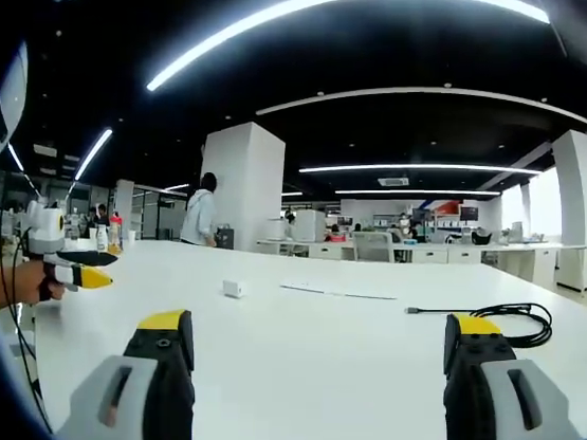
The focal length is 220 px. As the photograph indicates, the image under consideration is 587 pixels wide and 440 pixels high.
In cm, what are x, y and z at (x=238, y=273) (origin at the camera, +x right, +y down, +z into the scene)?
(-18.4, 17.6, 71.2)

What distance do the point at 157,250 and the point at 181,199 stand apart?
5.317 m

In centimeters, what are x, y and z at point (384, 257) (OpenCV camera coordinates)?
(86.0, 36.1, 198.2)

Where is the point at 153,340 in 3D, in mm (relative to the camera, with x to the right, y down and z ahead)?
(-60, 50, 71)

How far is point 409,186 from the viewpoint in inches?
197.63

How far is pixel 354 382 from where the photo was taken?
0.168 meters

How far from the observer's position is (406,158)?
4.249 meters

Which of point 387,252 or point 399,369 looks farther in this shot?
point 387,252

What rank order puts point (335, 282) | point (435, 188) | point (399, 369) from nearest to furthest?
point (399, 369)
point (335, 282)
point (435, 188)

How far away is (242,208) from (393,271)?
2645 mm

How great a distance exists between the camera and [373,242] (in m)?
2.080

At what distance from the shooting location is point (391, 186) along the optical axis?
5.010 metres

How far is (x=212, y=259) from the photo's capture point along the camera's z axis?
38.44 inches

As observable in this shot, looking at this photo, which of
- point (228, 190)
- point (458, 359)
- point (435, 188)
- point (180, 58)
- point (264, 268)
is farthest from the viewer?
point (435, 188)

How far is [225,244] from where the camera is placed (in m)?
3.030

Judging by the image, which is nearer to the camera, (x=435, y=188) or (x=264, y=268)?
(x=264, y=268)

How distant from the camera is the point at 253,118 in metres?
3.293

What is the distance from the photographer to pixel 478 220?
4.443 metres

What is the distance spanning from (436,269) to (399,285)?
35.2 centimetres

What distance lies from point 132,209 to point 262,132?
4.744 m

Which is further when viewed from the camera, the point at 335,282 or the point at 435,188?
the point at 435,188

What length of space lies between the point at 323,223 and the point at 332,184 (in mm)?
2719

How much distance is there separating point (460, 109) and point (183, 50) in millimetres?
3615
